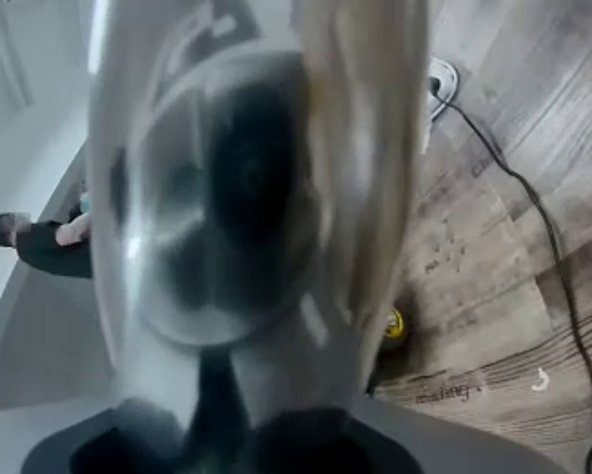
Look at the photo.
* **depth order the spot at pixel (418, 402) vs the spot at pixel (73, 122) - farther:** The spot at pixel (73, 122)
* **the spot at pixel (398, 347) distance from lens:** 64 centimetres
* **the spot at pixel (462, 191) camera distance:** 53 centimetres
* **viewer distance to the spot at pixel (427, 211):** 62 centimetres
* **point-to-point distance the spot at pixel (418, 402)–the spot at pixel (462, 191):** 44 centimetres
